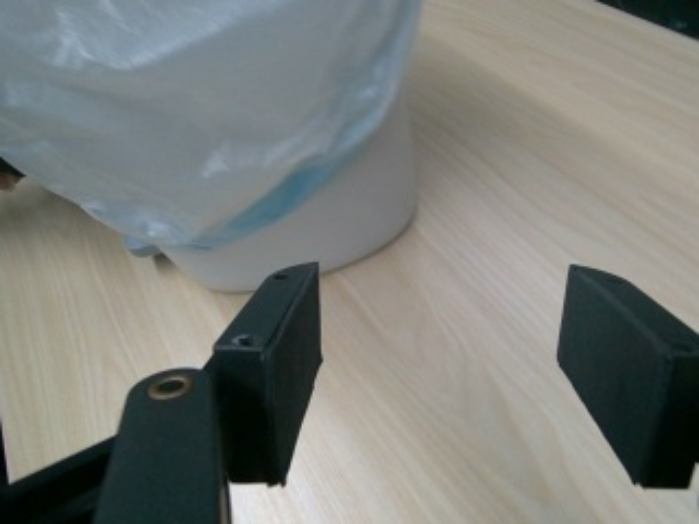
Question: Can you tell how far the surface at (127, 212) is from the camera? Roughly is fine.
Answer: 243 mm.

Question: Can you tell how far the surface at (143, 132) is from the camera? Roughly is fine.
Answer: 195 mm.

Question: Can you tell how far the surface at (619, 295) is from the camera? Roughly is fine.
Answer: 80 mm.

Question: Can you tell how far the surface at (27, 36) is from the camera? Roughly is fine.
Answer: 160 mm.

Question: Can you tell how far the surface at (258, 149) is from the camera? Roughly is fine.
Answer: 215 mm.

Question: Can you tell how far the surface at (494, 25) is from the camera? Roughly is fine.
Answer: 467 mm.

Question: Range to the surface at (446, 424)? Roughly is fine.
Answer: 250 mm.

